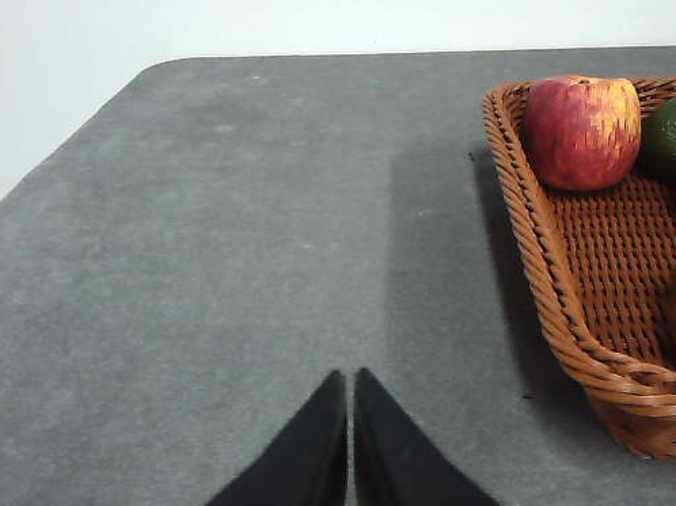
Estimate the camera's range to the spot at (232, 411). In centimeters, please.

27.3 centimeters

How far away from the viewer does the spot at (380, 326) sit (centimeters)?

31.4 centimeters

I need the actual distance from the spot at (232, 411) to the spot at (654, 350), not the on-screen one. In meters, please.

0.190 meters

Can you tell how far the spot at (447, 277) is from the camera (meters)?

0.345 meters

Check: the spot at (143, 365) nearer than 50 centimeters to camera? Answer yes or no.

yes

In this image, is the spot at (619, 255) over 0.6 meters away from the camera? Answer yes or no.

no

